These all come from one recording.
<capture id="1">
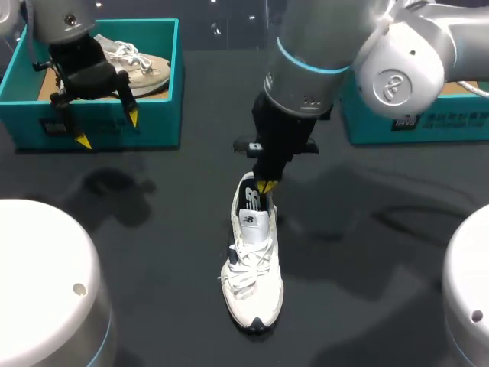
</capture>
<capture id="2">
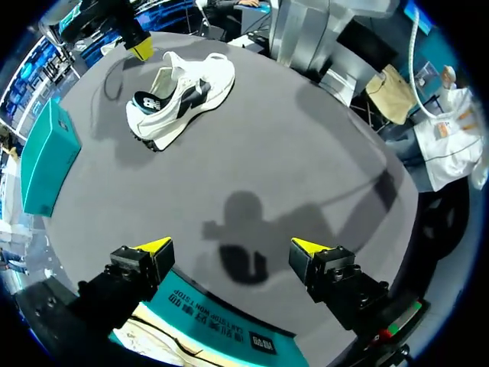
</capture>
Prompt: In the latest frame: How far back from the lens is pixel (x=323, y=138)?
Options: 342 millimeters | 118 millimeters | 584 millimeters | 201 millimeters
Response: 342 millimeters

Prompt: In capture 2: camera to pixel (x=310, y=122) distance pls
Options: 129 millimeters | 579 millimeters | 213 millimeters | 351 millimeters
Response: 351 millimeters

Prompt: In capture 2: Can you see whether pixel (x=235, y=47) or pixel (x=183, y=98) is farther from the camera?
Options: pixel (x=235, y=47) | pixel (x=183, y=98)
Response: pixel (x=235, y=47)

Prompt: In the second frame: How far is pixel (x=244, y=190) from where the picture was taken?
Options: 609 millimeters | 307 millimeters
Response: 307 millimeters

